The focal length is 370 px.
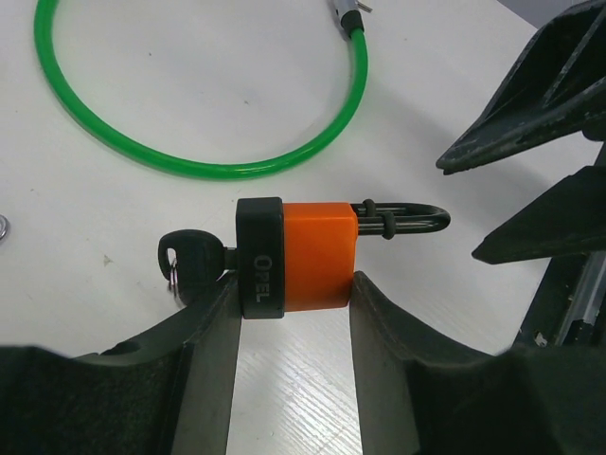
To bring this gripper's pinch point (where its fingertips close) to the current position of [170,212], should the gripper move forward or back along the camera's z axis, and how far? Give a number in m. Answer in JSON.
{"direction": "forward", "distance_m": 0.118}

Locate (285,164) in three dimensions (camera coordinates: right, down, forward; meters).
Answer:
(-0.016, -0.054, 0.292)

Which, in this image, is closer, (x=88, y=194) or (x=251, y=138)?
(x=88, y=194)

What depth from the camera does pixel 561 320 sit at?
12.59 inches

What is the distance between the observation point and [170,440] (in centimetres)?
6.9

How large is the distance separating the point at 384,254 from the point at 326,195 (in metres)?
0.07

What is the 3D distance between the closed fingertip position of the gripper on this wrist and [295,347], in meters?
0.12

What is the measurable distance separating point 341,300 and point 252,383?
0.13m

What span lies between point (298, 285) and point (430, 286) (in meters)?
0.19

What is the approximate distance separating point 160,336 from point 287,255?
5.2 cm

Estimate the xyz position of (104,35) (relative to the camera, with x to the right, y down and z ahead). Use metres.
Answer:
(-0.175, -0.172, 0.316)

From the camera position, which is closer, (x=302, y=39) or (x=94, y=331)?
(x=94, y=331)

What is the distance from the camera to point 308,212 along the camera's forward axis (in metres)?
0.12

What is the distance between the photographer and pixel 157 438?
65mm

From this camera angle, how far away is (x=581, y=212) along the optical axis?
147 millimetres

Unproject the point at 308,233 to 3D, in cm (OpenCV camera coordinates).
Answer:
(0.1, 0.0, 12.3)

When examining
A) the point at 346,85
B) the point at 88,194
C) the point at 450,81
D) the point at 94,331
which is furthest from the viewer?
the point at 450,81

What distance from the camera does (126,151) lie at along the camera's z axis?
0.27 meters

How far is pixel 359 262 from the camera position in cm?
28.2

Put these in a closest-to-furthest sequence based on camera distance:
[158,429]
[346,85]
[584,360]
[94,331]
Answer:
[584,360]
[158,429]
[94,331]
[346,85]

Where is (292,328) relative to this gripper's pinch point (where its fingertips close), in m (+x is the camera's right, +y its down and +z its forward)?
(-0.005, 0.047, 0.104)

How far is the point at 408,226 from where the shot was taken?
14.2 centimetres

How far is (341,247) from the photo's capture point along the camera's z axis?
127 millimetres

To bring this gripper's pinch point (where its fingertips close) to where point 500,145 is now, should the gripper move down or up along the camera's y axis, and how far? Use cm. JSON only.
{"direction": "up", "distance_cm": 4.9}

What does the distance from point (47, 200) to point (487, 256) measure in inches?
10.85

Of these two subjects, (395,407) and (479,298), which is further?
(479,298)

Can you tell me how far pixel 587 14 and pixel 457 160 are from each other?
0.251ft
